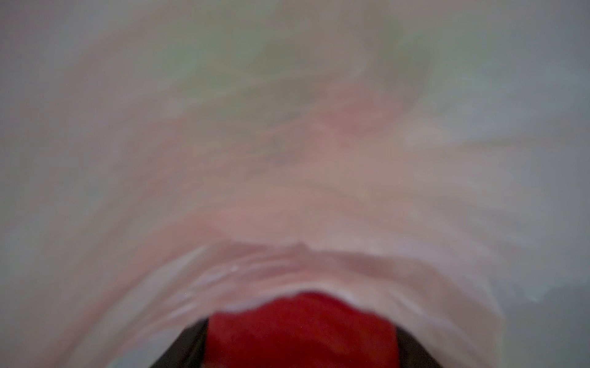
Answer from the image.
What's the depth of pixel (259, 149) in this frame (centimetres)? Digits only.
14.9
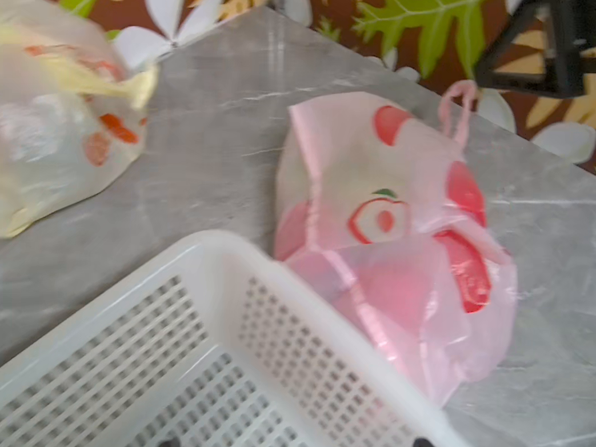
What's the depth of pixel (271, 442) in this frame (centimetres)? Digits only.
29.6
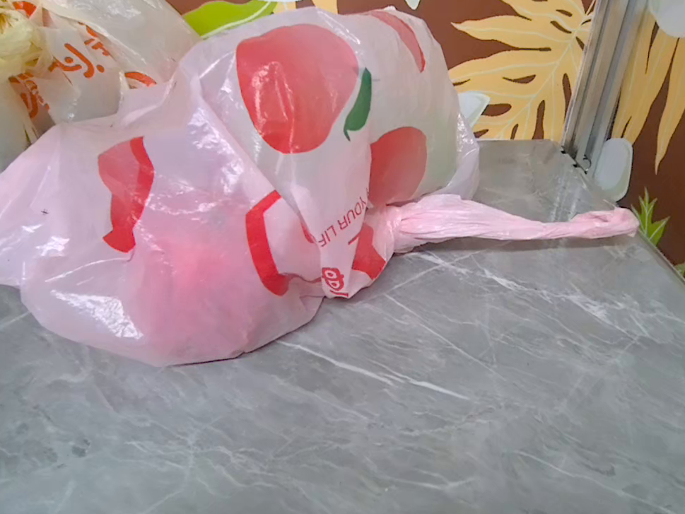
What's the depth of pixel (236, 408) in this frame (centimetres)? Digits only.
24.1
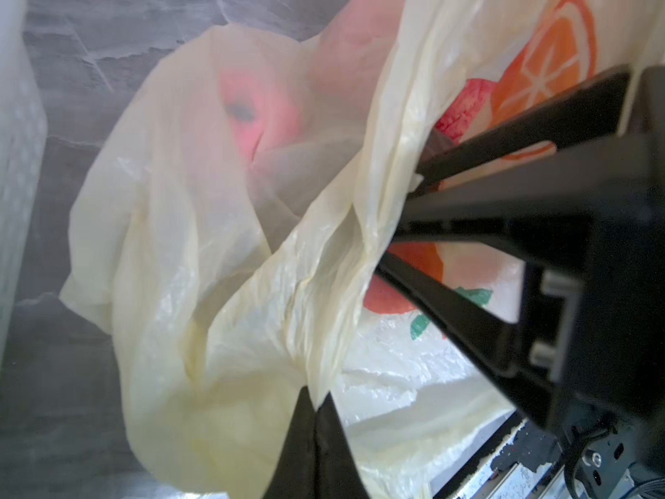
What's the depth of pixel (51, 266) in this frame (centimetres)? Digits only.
13.4
